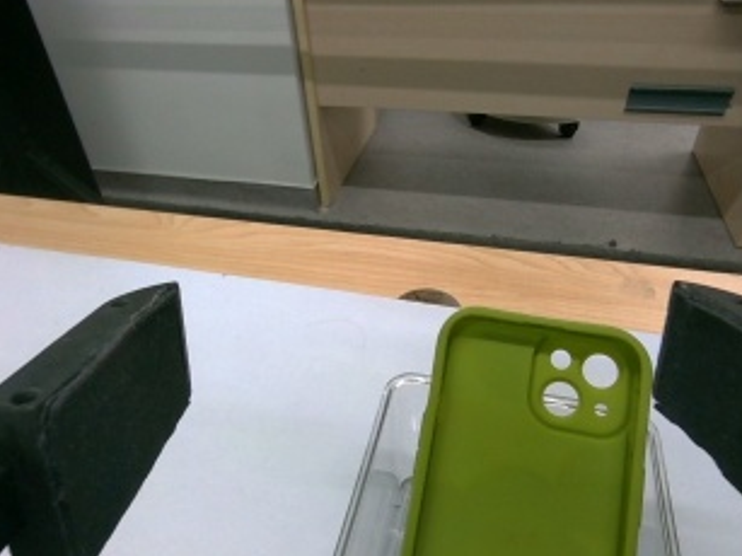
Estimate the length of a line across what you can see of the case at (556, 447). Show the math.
Real size ≈ 7.5 cm
Endpoints: (422, 431), (645, 459)
Size in the image = √((645 - 422)² + (459 - 431)²) = 225 px
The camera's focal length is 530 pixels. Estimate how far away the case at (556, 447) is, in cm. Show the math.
Distance = focal length · real size / size in the image = 530 · 7.5 / 225 = 17.7 cm
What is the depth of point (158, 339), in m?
0.07
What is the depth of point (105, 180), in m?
1.74
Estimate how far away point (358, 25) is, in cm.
127.5
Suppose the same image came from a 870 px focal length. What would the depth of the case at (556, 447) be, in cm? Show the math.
Distance = focal length · real size / size in the image = 870 · 7.5 / 225 = 29.0 cm
